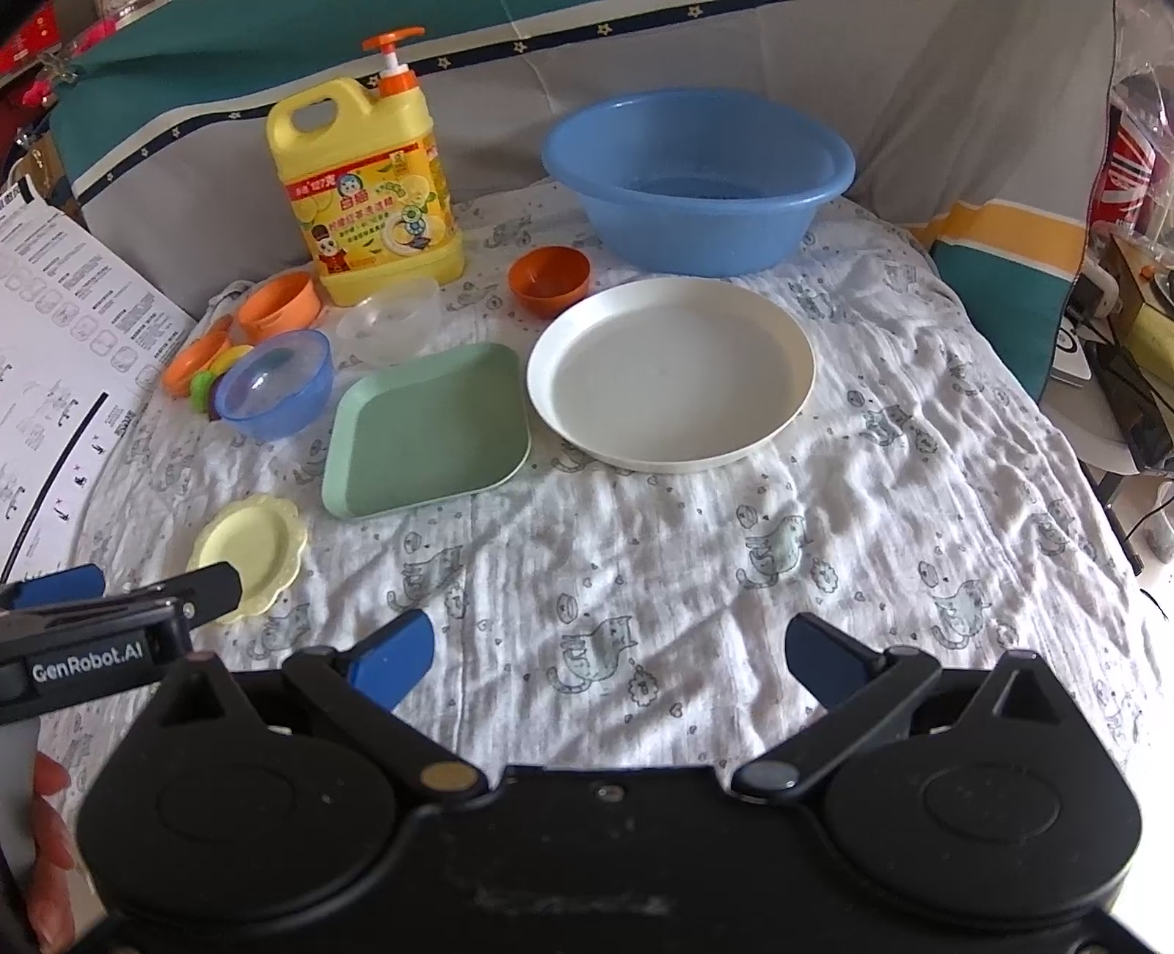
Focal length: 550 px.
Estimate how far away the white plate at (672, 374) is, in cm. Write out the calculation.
Physical span ≈ 19.0 cm
Edges: (526, 375), (815, 375)
Apparent span = 815 - 526 = 289 px
Distance = focal length · physical span / apparent span = 550 · 19.0 / 289 = 36.2 cm
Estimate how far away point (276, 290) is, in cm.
49.6
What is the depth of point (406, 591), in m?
0.28
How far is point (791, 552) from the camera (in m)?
0.27
